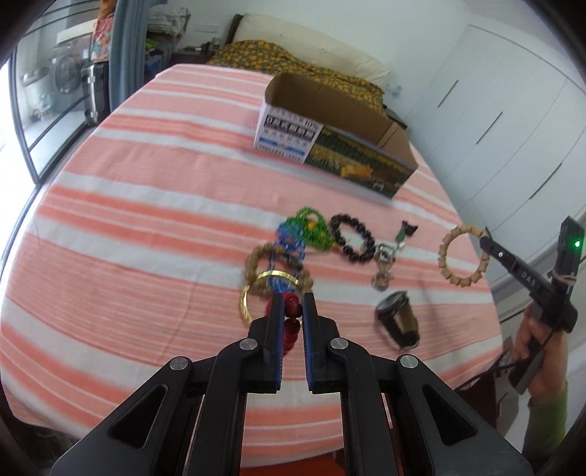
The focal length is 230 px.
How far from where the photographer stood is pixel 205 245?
0.726 ft

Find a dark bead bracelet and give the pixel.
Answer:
[352,238]

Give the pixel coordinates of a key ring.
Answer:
(383, 271)

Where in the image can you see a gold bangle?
[256,293]

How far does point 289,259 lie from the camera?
0.239m

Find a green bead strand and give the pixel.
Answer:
(311, 227)

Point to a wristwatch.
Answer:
(399, 322)

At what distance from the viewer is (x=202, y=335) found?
0.567 ft

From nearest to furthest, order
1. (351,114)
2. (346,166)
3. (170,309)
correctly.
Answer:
1. (170,309)
2. (346,166)
3. (351,114)

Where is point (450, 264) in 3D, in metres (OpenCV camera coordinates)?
(0.326, 0.044, 0.377)

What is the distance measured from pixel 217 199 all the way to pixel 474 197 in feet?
7.419

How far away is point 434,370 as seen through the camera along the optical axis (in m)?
0.228

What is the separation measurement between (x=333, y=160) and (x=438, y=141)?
248.8 cm

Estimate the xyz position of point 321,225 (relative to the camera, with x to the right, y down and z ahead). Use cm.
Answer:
(3.9, -2.2, 28.6)

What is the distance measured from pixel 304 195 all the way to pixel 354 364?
27.7 cm

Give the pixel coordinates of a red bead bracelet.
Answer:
[292,322]

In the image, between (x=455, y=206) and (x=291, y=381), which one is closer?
(x=291, y=381)

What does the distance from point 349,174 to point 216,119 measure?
0.855ft

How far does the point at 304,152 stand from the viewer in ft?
1.123

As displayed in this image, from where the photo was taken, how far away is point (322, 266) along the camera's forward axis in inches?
10.26

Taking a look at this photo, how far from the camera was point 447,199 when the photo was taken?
0.547 metres

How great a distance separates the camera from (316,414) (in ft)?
0.533

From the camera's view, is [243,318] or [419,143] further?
[419,143]
